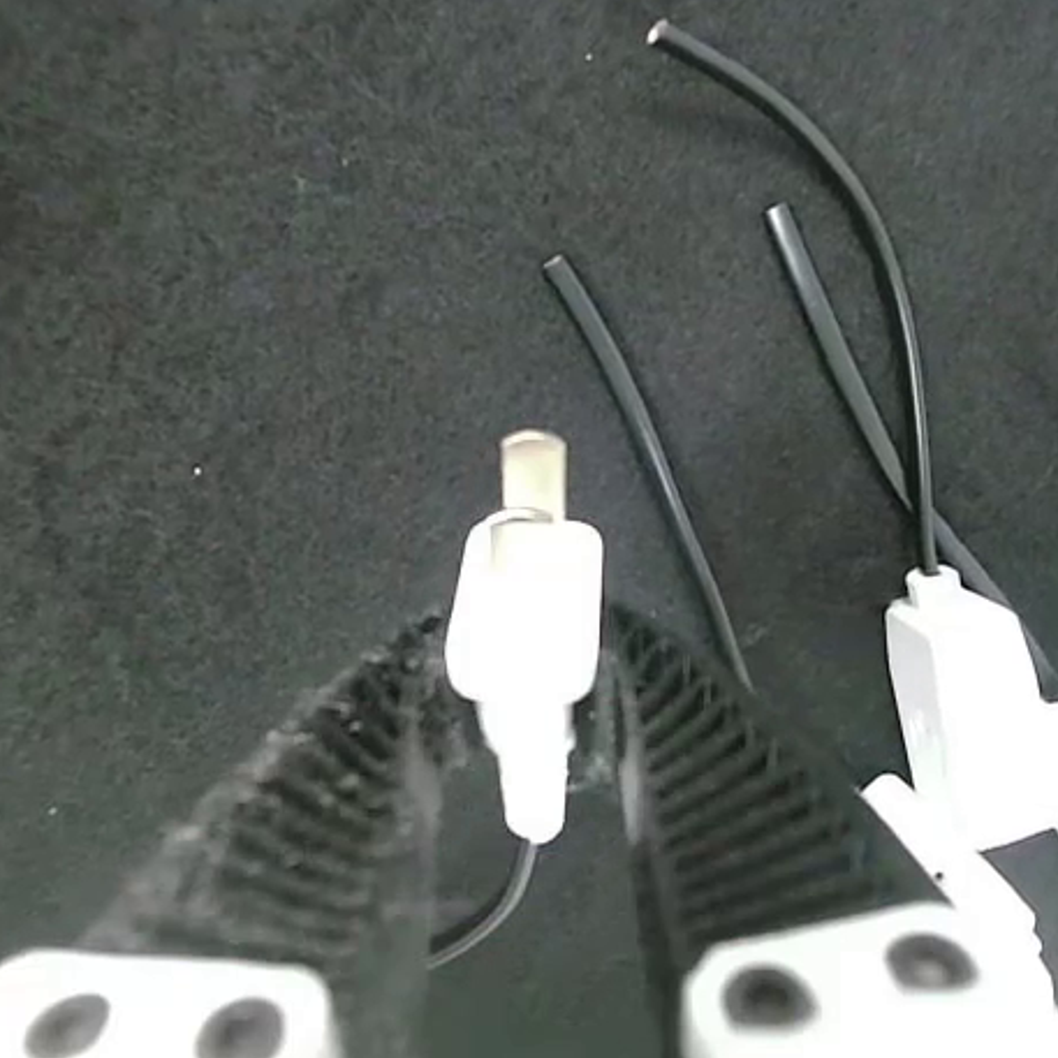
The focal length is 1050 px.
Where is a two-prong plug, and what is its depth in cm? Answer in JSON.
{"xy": [529, 579], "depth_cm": 12.0}
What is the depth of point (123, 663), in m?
0.20
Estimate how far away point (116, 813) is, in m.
0.20
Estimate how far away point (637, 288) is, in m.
0.20
